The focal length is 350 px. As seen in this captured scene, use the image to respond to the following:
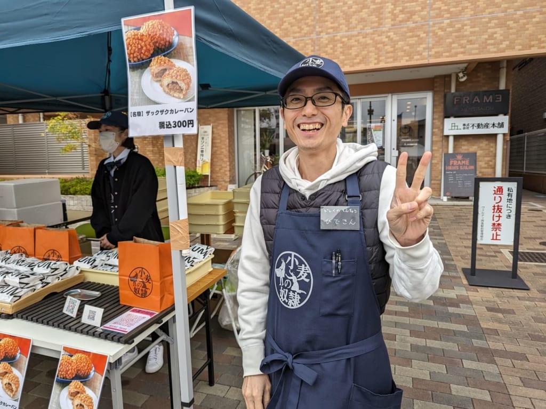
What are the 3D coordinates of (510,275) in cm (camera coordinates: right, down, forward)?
(335, 100, 498)

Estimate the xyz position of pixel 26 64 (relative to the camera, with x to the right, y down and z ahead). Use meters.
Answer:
(-2.28, -1.30, 3.27)

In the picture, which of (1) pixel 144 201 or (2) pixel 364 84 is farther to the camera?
(2) pixel 364 84

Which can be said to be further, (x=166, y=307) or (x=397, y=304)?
(x=397, y=304)

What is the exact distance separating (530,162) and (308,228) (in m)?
17.7

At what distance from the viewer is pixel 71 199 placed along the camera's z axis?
397 inches

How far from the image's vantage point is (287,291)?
1.39 metres

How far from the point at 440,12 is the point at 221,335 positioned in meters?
10.4

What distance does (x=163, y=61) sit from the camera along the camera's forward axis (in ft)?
5.65

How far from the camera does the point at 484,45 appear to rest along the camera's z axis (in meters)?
9.40

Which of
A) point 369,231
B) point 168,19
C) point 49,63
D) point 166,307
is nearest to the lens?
point 369,231

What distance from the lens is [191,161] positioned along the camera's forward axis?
1341 centimetres

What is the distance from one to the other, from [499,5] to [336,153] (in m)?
10.9

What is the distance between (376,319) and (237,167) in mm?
12256

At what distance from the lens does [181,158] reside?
1843 mm

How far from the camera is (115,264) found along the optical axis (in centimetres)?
243

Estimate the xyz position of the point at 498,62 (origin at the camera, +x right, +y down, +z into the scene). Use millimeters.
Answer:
(6703, -4210, 10469)

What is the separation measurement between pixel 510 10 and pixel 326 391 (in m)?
11.5

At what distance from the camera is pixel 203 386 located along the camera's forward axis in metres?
2.77

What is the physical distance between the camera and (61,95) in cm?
441

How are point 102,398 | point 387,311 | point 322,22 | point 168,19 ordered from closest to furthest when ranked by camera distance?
point 168,19 < point 102,398 < point 387,311 < point 322,22

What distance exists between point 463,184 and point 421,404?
32.1 ft

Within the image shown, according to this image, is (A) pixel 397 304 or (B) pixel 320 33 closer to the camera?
(A) pixel 397 304
